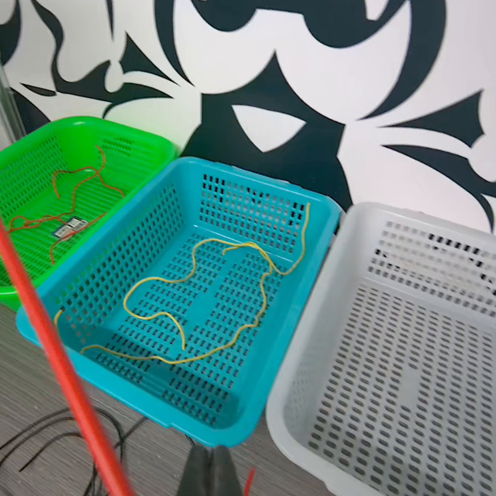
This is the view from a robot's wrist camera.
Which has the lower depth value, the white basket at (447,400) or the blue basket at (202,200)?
white basket
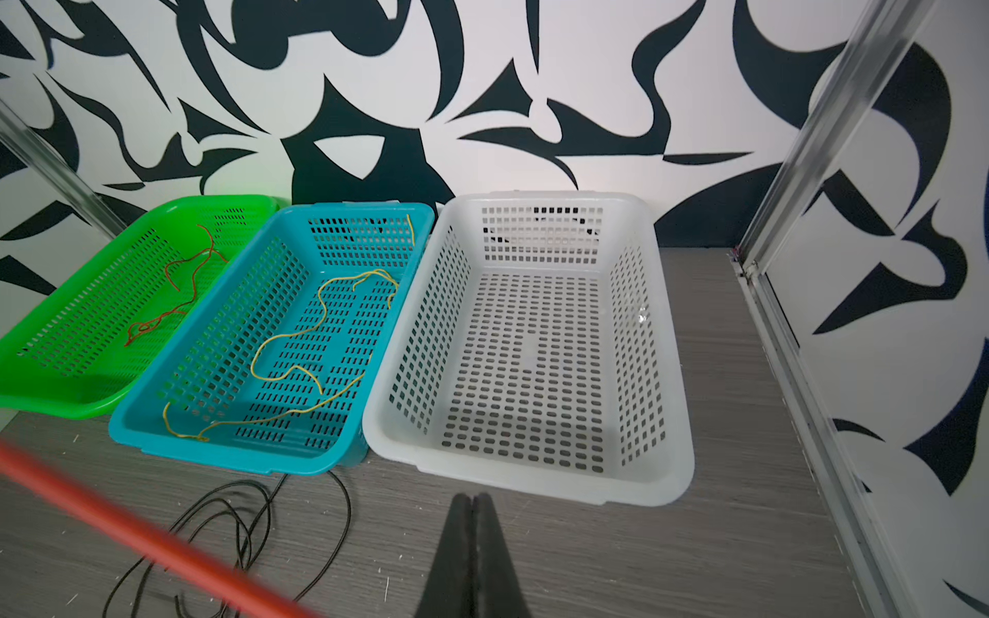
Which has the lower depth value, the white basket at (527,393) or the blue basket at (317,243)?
white basket
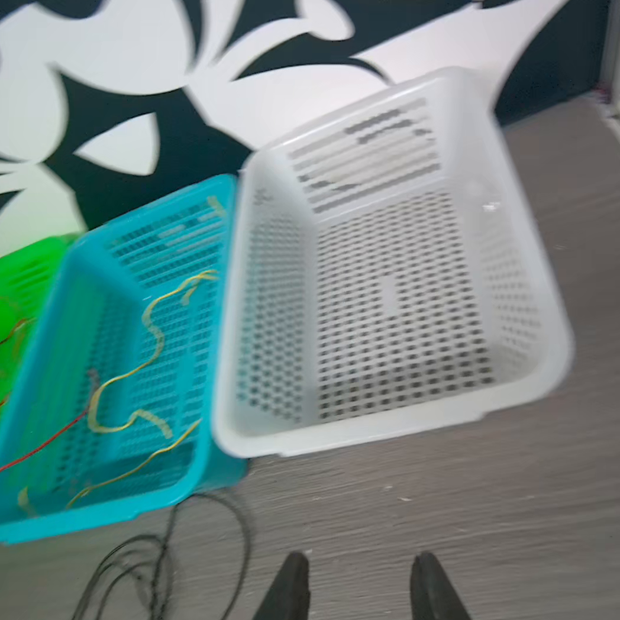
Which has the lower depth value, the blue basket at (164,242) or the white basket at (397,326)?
white basket
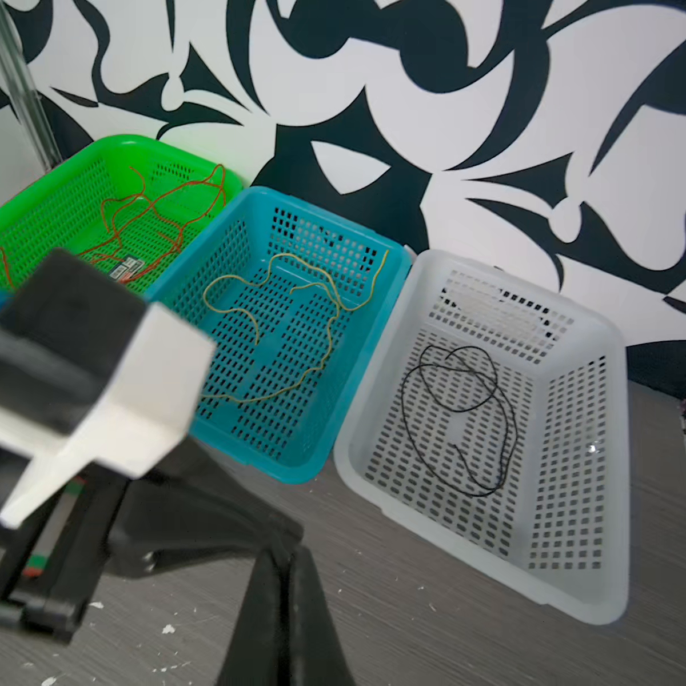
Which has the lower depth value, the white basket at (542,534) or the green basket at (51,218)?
white basket
